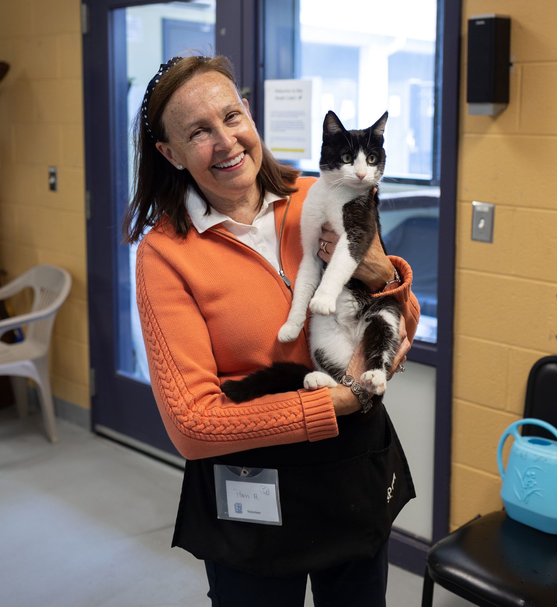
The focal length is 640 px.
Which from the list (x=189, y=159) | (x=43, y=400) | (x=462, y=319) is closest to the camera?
(x=189, y=159)

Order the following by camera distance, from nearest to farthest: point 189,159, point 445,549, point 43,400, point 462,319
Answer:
point 189,159, point 445,549, point 462,319, point 43,400

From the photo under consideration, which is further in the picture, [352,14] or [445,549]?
[352,14]

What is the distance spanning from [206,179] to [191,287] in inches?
8.6

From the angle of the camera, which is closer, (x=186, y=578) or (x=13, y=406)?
(x=186, y=578)

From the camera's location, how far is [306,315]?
127 cm

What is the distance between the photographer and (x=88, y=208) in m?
3.41

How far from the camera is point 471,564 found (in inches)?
66.4

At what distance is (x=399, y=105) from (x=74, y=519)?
7.04 ft

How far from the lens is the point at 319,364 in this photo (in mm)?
1293

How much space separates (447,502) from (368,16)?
1.76 metres

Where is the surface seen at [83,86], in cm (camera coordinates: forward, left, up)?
(332, 101, 112)

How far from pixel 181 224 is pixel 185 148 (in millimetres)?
143

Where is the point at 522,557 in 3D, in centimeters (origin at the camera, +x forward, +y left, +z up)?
(171, -65, -67)

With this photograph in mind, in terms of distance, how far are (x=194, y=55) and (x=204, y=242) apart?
1.34 feet

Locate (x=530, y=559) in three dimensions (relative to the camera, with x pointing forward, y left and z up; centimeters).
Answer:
(169, -67, -68)

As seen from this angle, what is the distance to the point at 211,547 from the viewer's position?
122cm

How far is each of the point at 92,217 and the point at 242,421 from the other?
8.42 ft

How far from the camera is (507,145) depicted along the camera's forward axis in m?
1.90

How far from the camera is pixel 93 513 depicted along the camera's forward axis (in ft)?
9.25

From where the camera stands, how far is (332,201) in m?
1.33

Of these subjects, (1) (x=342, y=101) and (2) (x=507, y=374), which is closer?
(2) (x=507, y=374)

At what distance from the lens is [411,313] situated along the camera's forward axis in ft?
4.67
